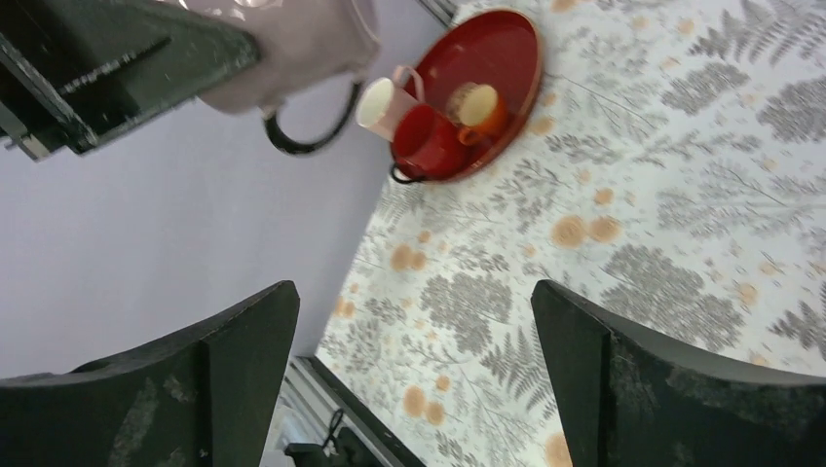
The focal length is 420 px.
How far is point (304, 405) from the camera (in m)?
0.737
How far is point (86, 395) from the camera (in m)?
0.056
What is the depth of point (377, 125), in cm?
64.1
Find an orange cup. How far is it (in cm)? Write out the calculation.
Pixel: (480, 107)
Edge pixels: (477, 84), (484, 138)
Apparent size = sqrt((484 - 477)^2 + (138 - 84)^2) = 54 px
Actual size: about 7.7 cm
Depth = focal length * actual size / apparent size = 420 * 7.7 / 54 = 59.9 cm
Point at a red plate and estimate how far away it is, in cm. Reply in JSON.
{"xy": [489, 51], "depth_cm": 67.8}
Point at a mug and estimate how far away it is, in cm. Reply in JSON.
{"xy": [386, 104], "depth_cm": 63.2}
